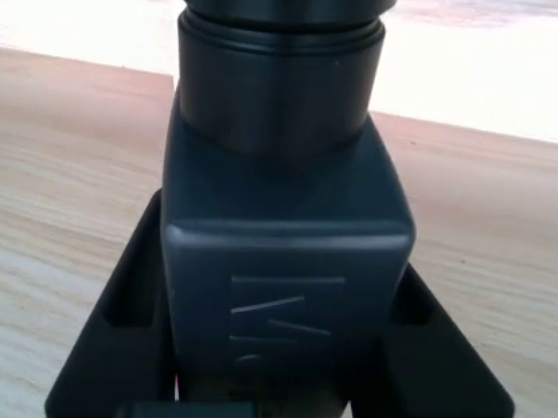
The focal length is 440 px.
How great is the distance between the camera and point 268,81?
0.064m

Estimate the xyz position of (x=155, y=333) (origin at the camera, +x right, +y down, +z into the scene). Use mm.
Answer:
(-22, 22, 76)

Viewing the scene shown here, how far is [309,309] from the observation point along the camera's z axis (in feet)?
0.235

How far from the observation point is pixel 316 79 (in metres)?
0.065

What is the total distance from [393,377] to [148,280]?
5.0 cm

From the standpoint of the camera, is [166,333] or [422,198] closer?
[166,333]

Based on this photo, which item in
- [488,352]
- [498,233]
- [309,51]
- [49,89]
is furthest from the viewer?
[49,89]

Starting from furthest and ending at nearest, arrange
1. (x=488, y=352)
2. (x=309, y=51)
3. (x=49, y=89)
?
(x=49, y=89)
(x=488, y=352)
(x=309, y=51)

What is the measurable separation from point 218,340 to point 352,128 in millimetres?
42

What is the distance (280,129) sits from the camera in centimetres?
6.8

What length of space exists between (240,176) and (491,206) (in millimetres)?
281

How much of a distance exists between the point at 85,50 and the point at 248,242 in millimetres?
409

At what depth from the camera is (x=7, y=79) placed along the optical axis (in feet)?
1.267

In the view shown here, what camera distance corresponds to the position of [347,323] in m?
0.075

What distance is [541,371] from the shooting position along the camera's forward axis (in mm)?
214

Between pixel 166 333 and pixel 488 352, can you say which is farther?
pixel 488 352

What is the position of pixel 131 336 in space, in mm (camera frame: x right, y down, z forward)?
(-26, 23, 75)

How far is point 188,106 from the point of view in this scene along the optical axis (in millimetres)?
72

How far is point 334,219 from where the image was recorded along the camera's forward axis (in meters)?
0.065

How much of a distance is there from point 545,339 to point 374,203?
20.7 cm

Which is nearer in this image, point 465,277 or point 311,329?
point 311,329

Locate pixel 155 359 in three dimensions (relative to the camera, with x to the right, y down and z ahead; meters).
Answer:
(-0.021, 0.025, 0.071)

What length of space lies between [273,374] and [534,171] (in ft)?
1.037
